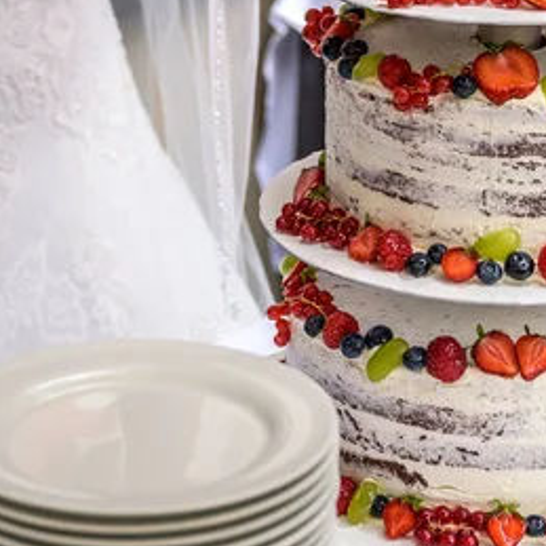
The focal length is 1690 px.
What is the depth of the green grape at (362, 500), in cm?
133.0
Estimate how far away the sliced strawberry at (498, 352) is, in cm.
129.0
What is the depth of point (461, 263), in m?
1.268
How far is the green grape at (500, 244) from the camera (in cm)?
127.4
